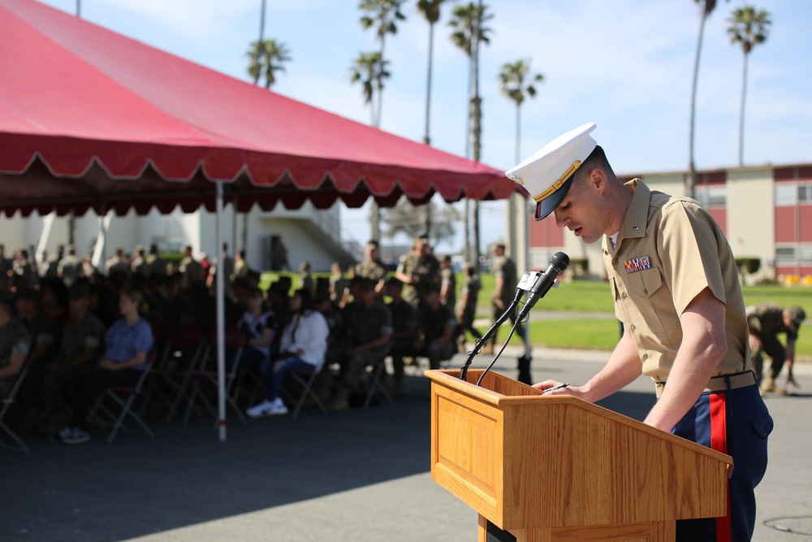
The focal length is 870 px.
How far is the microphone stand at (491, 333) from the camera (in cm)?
254.9
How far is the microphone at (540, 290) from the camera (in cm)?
249.2
